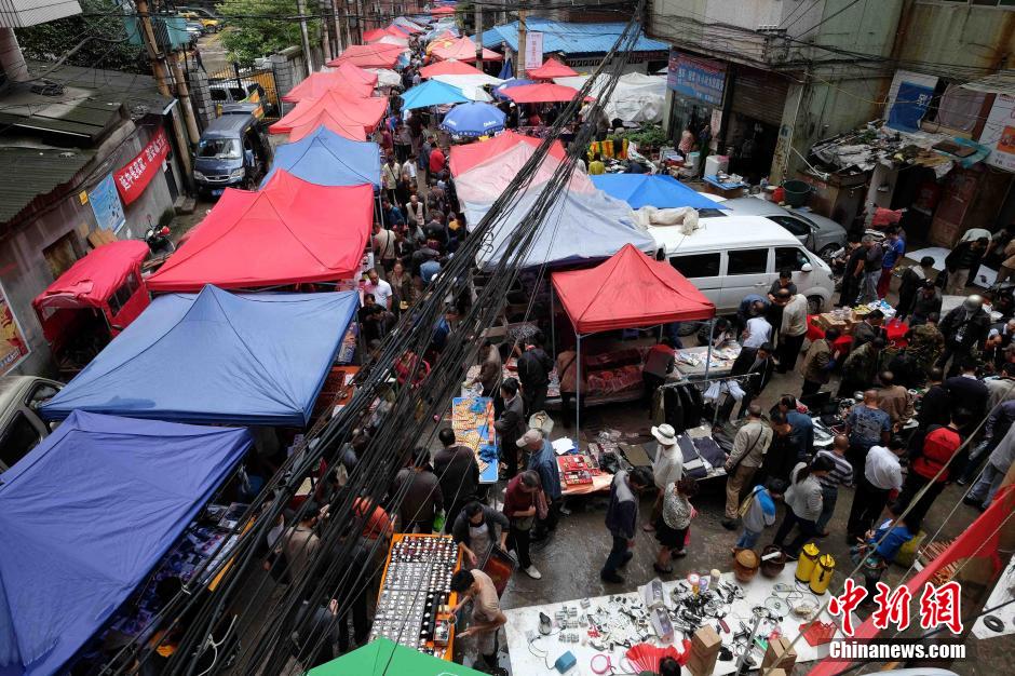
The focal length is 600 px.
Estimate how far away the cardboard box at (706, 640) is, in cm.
526.2
